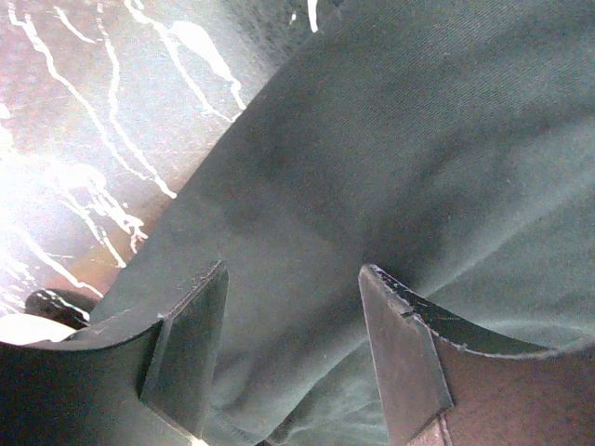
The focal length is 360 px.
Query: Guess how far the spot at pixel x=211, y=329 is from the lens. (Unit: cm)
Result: 12.3
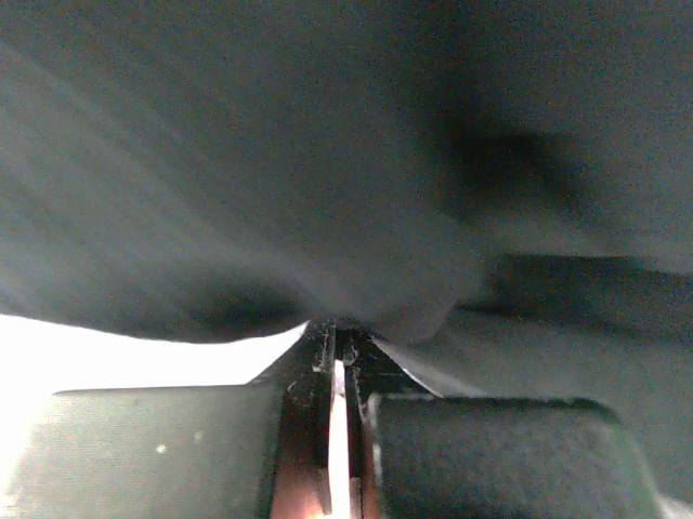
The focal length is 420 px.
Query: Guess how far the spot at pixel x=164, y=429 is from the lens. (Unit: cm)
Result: 3.2
